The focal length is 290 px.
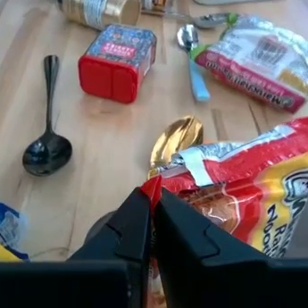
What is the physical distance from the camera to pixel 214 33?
43.0cm

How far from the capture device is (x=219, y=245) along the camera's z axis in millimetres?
67

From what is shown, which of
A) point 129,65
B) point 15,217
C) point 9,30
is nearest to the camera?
point 15,217

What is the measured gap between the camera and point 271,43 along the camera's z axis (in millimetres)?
317

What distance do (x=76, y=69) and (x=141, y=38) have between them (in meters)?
0.092

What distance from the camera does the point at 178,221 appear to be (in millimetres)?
79

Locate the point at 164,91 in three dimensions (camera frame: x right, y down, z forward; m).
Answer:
(0.011, -0.073, 0.341)

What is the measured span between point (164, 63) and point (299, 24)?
0.790 feet

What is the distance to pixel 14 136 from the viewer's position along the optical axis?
28.2cm

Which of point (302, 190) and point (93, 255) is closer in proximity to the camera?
point (93, 255)

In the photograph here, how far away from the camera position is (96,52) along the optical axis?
30.2cm

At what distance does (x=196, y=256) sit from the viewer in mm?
63

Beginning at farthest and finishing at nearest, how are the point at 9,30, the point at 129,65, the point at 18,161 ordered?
the point at 9,30
the point at 129,65
the point at 18,161

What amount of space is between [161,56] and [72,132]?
0.169 meters

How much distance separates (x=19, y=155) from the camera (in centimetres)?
26.7

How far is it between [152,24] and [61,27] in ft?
0.449

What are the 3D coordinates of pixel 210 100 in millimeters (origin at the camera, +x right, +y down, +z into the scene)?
(63, -61, 338)

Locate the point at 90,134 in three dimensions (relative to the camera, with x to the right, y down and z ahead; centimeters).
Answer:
(-6.5, -2.0, 29.2)

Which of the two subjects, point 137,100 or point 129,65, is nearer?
point 129,65

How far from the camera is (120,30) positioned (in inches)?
13.04

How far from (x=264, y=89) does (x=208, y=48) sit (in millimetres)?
76

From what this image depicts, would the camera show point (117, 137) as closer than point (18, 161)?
No

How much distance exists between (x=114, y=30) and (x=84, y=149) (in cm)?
14.9
